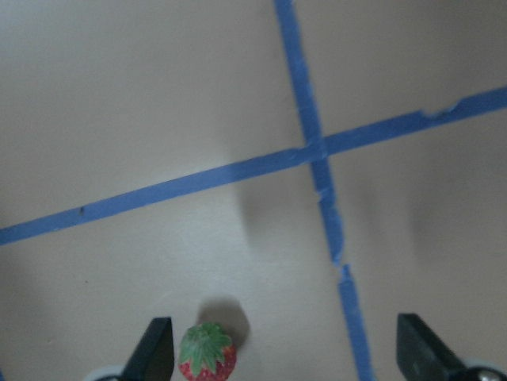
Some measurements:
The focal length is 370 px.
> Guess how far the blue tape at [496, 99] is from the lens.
About 17.5 cm
